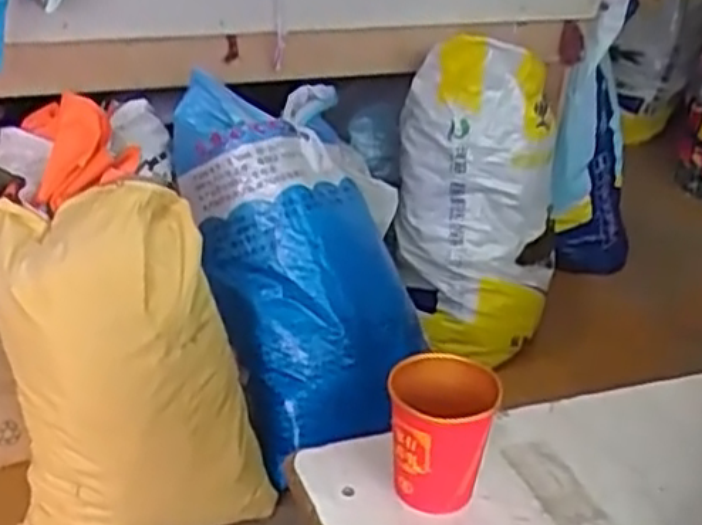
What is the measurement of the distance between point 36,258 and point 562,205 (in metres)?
1.408

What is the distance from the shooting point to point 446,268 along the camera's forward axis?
200.7 cm

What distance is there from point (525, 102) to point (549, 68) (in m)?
0.191

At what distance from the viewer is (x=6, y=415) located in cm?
161.4

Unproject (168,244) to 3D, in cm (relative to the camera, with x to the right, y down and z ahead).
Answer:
(-28.9, -2.8, 141.4)

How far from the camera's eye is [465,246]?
1.987m

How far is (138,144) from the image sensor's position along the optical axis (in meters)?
1.608

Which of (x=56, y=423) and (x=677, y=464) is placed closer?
(x=677, y=464)

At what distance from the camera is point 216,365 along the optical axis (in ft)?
4.897

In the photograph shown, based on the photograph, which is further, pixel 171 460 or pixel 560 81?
pixel 560 81

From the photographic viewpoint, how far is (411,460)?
56.9 cm

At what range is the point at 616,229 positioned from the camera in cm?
241.7

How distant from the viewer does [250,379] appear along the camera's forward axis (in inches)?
64.68

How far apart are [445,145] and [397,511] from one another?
1430 millimetres

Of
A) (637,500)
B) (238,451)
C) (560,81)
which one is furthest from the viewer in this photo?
(560,81)

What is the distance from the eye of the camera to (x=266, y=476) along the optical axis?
1.555 meters

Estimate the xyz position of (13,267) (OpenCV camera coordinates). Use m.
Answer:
(-0.525, 0.007, 1.375)

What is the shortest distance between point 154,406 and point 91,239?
11.08 inches

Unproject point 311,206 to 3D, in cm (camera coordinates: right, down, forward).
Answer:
(-7.3, -10.4, 167.4)

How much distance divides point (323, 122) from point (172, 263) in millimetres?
653

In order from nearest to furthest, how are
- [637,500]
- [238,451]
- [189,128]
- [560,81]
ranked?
[637,500] → [238,451] → [189,128] → [560,81]

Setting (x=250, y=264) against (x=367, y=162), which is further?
(x=367, y=162)

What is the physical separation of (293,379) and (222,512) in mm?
275
